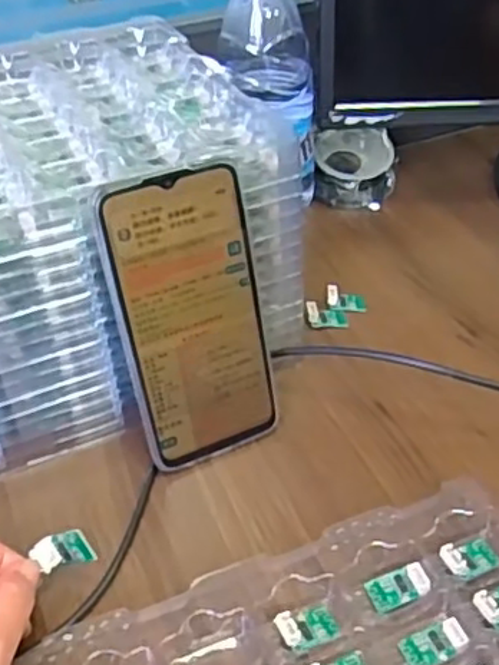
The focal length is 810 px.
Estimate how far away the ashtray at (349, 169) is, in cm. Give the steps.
Edges: (354, 127), (354, 209)
Physical span across the line of sight ~ 6.7 cm
Apparent span = 209 - 127 = 82 px
Distance = focal length * physical span / apparent span = 810 * 6.7 / 82 = 66.2 cm
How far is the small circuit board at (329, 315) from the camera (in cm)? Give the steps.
Edges: (305, 315), (347, 315)
Physical span across the line of sight ~ 2.8 cm
Apparent span = 347 - 305 = 42 px
Distance = focal length * physical span / apparent span = 810 * 2.8 / 42 = 54.0 cm
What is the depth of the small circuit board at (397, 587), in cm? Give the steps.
Edges: (369, 600), (427, 575)
Physical span across the line of sight ~ 3.1 cm
Apparent span = sqrt((427 - 369)**2 + (600 - 575)**2) = 63 px
Distance = focal length * physical span / apparent span = 810 * 3.1 / 63 = 39.9 cm
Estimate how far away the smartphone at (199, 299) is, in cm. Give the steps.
Edges: (160, 174), (211, 457)
Physical span across the line of sight ~ 15.2 cm
Apparent span = sqrt((211 - 160)**2 + (457 - 174)**2) = 288 px
Distance = focal length * physical span / apparent span = 810 * 15.2 / 288 = 42.8 cm
